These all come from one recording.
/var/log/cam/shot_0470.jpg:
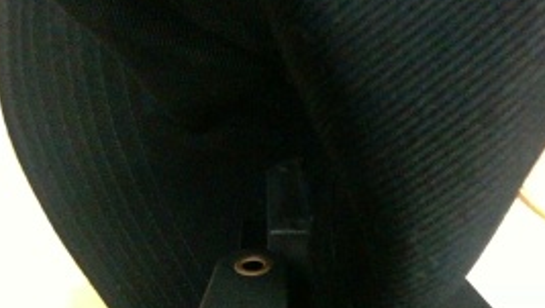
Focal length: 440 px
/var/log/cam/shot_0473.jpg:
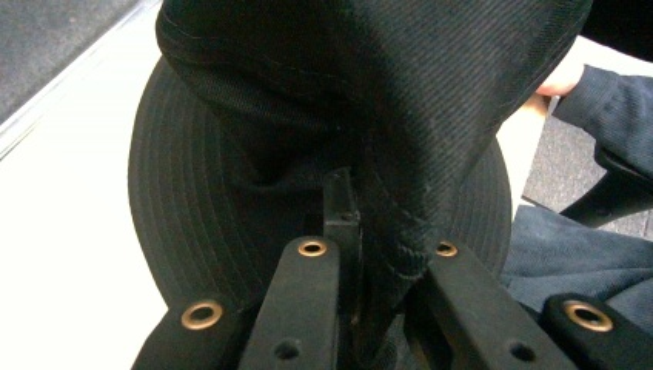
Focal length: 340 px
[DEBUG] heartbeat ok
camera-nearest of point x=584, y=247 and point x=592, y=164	Point x=584, y=247.
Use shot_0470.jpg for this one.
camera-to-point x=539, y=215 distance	26 cm.
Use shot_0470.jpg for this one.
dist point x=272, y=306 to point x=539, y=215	25 cm.
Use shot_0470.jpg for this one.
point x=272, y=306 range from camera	7 cm.
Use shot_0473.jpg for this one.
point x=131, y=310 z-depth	36 cm.
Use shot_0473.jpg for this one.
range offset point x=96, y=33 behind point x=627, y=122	80 cm.
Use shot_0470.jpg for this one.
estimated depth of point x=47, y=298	23 cm.
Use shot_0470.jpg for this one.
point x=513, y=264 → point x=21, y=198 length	28 cm.
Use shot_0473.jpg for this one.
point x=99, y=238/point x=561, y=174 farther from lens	Point x=561, y=174.
